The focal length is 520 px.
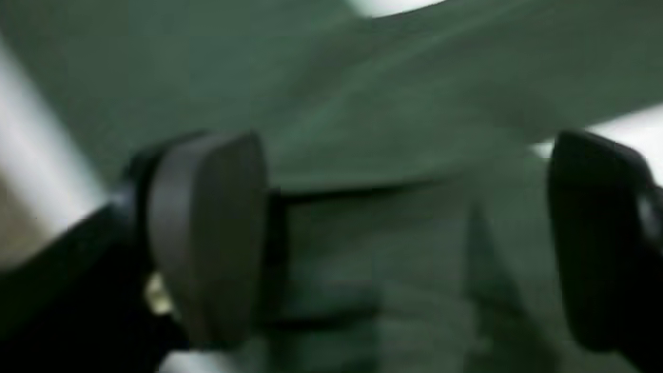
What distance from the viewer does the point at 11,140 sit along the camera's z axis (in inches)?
10.51

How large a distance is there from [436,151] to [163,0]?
13.7 centimetres

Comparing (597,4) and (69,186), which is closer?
(597,4)

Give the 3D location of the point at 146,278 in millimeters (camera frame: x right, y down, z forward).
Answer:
(-26, 13, 81)

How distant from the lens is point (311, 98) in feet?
0.740

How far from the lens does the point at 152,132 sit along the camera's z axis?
0.250 meters

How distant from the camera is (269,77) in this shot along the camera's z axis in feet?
0.762

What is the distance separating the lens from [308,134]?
8.71 inches

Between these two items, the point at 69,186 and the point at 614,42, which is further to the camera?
the point at 69,186

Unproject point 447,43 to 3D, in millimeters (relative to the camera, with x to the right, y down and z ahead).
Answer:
(47, -58, 207)

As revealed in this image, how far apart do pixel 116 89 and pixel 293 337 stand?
0.453 feet

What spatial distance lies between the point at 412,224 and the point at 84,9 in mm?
178

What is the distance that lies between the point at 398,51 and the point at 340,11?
0.030m

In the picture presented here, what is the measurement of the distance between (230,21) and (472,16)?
0.338ft

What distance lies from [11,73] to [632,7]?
0.270 meters

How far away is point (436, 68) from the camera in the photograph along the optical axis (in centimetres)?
20.8

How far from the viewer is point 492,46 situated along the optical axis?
0.659 ft

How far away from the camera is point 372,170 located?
0.678 ft

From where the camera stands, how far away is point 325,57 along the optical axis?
223mm

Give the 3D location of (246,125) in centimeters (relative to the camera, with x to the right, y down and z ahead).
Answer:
(-3.5, -2.6, 23.7)

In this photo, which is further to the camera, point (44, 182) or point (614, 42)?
point (44, 182)
